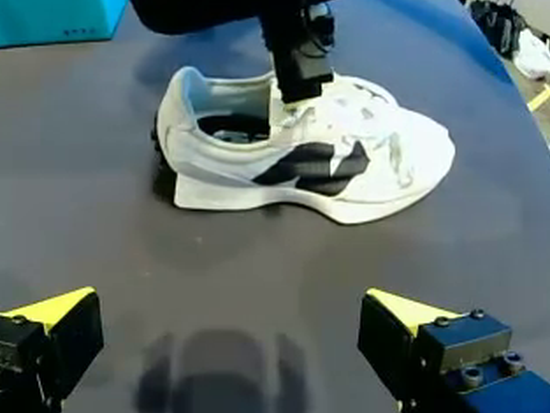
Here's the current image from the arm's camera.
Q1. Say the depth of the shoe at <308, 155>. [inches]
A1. 11.4 inches

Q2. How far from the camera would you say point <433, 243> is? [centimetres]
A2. 35.1 centimetres

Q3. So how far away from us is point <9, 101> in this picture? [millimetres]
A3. 367 millimetres

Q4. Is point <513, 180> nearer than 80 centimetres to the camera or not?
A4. Yes

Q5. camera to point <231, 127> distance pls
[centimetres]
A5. 33.2 centimetres

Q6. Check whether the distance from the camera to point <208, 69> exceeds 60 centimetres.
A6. No

